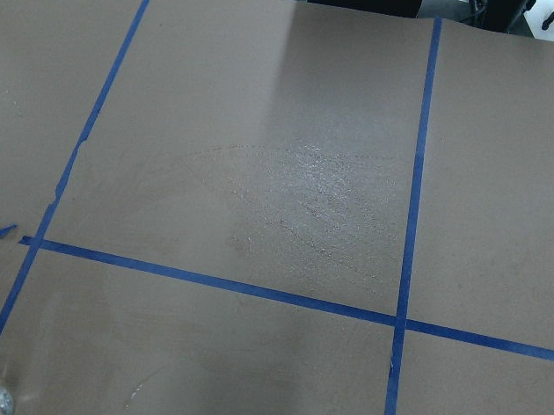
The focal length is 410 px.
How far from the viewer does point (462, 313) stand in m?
0.414

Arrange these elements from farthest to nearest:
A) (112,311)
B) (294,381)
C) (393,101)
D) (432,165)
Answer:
1. (393,101)
2. (432,165)
3. (112,311)
4. (294,381)

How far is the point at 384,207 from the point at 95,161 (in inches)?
13.50

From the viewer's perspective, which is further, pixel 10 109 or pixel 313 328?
pixel 10 109

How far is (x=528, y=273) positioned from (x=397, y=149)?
0.193 metres

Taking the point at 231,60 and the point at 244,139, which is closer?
the point at 244,139

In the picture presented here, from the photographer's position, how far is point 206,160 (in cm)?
48.2

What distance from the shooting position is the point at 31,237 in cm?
45.4

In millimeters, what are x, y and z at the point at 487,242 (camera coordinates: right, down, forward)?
(228, 38, 439)

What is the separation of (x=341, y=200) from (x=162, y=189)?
0.677ft

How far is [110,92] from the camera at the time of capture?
0.518 meters

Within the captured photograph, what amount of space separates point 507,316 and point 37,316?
1.588 ft

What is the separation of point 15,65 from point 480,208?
0.610 meters

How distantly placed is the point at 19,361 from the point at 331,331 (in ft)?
1.035

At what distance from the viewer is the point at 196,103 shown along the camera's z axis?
1.672ft

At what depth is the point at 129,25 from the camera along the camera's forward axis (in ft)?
1.823

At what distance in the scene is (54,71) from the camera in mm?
532

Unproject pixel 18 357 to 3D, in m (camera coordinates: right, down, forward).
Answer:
(-0.260, 0.151, 0.410)

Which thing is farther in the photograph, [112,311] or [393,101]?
[393,101]

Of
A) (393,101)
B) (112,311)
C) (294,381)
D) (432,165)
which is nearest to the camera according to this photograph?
(294,381)

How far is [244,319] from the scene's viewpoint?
41.8 centimetres

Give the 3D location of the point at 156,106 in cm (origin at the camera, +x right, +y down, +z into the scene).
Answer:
(-15.0, -12.6, 51.0)

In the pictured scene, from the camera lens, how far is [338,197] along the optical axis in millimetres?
462
